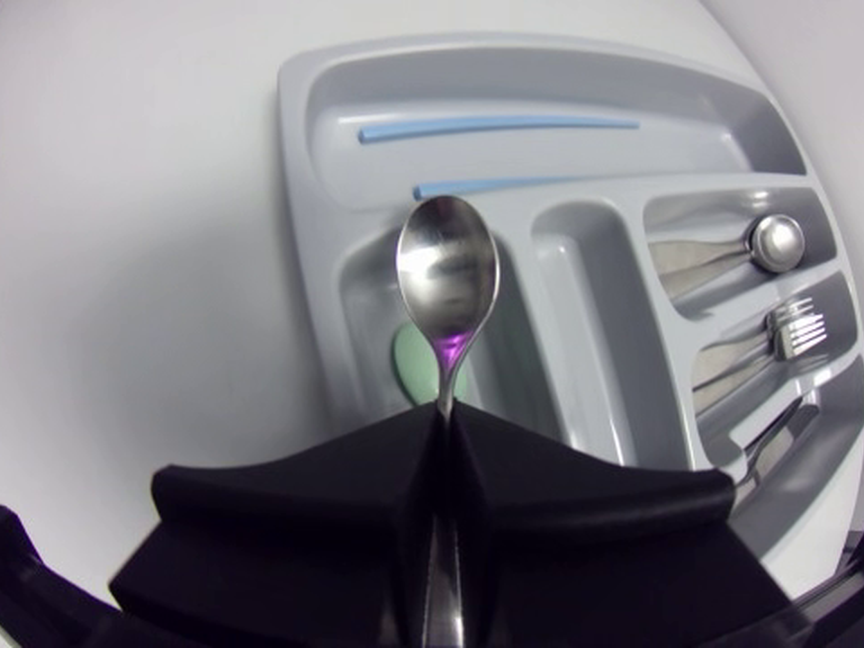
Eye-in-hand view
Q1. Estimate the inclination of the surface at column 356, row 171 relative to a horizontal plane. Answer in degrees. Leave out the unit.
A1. 1

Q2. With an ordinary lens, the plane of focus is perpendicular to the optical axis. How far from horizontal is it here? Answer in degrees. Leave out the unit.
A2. 17

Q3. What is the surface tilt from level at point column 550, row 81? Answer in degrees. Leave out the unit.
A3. 82

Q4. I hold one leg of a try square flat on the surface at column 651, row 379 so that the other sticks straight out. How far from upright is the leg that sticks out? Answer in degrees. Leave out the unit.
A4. 76

